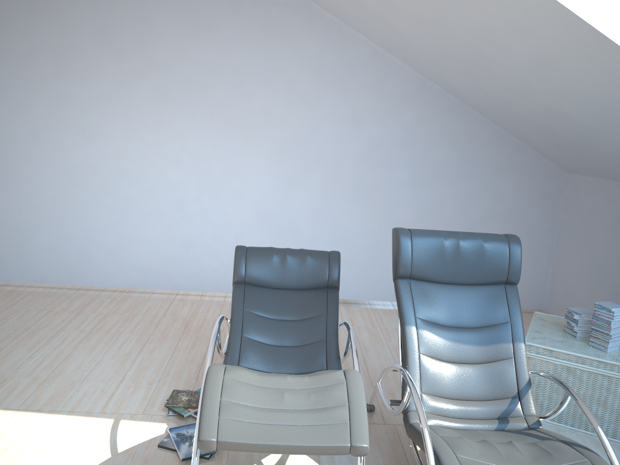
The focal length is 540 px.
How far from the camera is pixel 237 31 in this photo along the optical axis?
16.5 feet

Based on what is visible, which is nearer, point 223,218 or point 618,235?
point 618,235

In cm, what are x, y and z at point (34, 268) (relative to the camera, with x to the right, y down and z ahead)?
(-278, 36, 542)

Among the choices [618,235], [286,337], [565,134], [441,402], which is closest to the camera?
[441,402]

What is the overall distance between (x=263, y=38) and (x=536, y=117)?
100 inches

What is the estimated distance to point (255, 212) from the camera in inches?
212

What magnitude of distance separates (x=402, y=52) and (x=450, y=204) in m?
1.60

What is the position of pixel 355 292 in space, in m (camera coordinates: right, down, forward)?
(0.48, 0.62, 5.61)

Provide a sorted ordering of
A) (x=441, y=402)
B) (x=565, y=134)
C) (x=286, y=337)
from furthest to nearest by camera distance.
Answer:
(x=565, y=134), (x=286, y=337), (x=441, y=402)

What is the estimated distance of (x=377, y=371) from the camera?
4092 mm

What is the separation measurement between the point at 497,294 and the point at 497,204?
262 cm

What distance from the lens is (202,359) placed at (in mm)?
4081

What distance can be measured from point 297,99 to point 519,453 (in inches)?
150

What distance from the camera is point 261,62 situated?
16.8 feet

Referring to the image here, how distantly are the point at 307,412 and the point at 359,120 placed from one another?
11.9ft

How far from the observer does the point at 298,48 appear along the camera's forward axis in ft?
16.7

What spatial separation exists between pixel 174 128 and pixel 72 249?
1.61m

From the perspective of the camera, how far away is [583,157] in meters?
4.53

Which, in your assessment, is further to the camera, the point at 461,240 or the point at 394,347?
the point at 394,347

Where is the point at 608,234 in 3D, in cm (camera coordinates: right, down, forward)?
(261, 1, 470)

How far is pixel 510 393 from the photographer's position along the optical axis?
282 cm

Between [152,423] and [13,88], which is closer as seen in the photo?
[152,423]

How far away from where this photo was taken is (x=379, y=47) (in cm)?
512
